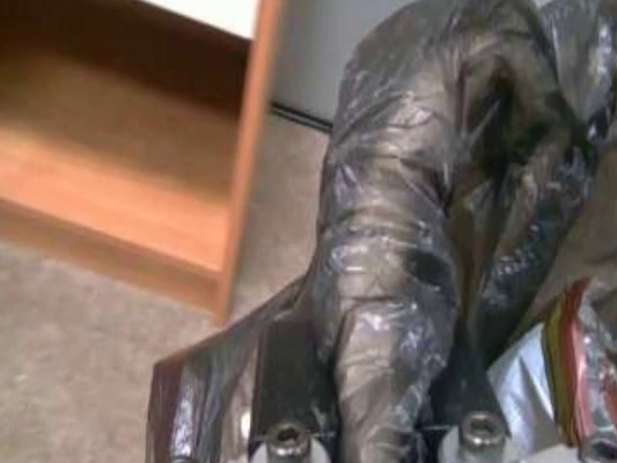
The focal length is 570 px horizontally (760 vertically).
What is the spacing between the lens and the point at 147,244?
61.5 centimetres

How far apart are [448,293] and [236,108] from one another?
2.196ft

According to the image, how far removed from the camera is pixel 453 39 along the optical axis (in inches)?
5.83

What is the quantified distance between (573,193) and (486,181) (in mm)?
28

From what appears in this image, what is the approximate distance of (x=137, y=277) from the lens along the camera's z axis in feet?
2.184

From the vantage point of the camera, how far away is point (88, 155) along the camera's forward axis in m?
0.657

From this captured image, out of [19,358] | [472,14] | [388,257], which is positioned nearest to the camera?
[388,257]

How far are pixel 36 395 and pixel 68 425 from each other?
0.136ft

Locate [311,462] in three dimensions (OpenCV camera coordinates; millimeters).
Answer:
(1, 30, 98)

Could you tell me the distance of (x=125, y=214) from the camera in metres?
0.629

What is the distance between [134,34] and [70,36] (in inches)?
3.28

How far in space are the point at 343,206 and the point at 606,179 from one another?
0.087m

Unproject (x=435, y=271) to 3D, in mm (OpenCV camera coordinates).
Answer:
(28, 7, 124)

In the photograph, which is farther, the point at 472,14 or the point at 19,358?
the point at 19,358

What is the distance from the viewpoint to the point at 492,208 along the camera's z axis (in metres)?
0.165

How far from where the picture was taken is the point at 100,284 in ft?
2.165

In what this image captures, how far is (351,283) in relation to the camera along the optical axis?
4.67 inches

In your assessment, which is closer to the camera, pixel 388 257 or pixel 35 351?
pixel 388 257

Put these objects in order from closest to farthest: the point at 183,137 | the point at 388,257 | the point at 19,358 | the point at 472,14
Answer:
the point at 388,257
the point at 472,14
the point at 19,358
the point at 183,137

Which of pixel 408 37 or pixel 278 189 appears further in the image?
pixel 278 189

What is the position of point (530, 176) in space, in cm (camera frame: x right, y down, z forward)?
(6.3, -1.2, 16.4)

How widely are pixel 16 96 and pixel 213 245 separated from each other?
0.274 meters

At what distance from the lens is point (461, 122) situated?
0.479ft
